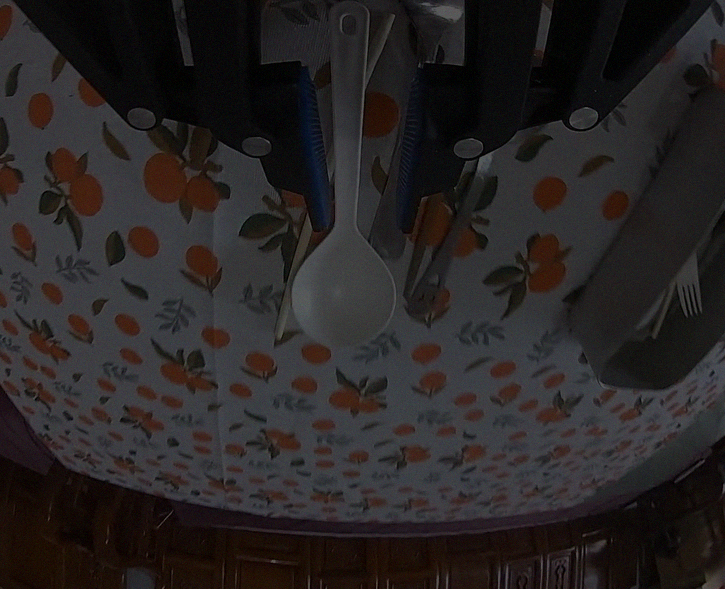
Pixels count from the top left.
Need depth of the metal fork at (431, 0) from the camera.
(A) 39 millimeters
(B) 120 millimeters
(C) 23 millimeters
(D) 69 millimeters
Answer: B
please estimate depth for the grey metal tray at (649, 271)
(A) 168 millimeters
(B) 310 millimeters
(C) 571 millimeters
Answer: A
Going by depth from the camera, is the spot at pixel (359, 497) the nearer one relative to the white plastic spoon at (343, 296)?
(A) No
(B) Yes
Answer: A
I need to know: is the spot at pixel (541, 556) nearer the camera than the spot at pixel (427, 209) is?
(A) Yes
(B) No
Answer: B
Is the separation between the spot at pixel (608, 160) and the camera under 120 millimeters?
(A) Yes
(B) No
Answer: B
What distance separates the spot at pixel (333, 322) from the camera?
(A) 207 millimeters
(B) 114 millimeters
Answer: A
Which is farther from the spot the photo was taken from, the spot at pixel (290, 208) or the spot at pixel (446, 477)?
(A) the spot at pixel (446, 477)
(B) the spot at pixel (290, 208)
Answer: A
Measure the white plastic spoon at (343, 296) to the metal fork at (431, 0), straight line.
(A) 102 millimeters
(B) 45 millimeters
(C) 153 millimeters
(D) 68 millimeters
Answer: C
